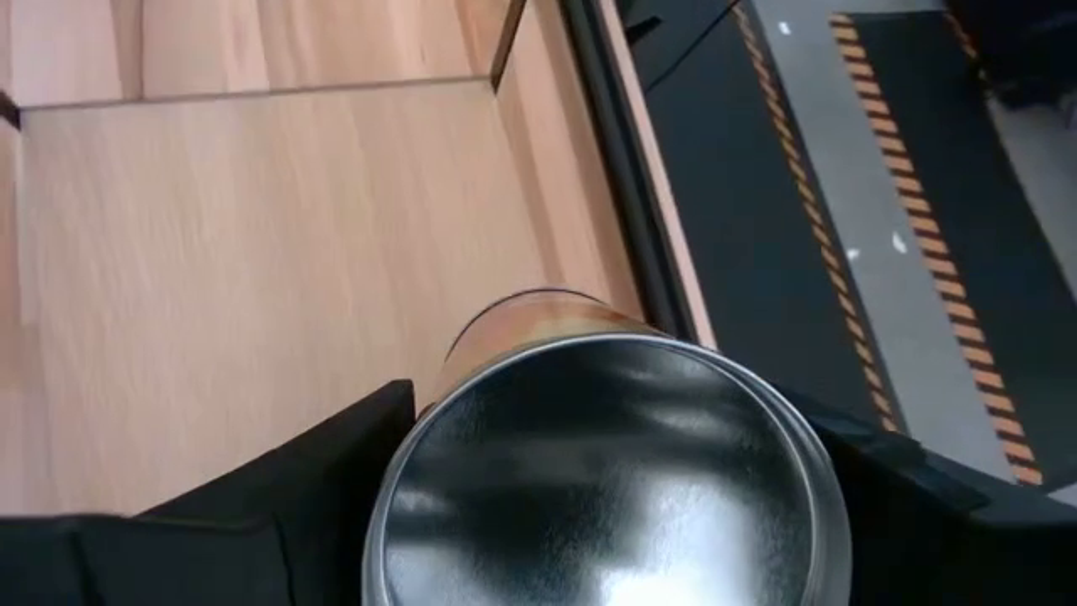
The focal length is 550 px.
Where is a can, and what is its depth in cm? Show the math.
Location: (611, 477)
Endpoints: (399, 448), (821, 446)
Span in the image = √((821 - 399)² + (448 - 446)²) = 422 px
Real span ≈ 6.3 cm
Distance from the camera = focal length × real span / span in the image = 550 × 6.3 / 422 = 8.2 cm
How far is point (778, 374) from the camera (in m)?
1.183
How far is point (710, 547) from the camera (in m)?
0.079
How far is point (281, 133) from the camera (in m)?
0.238
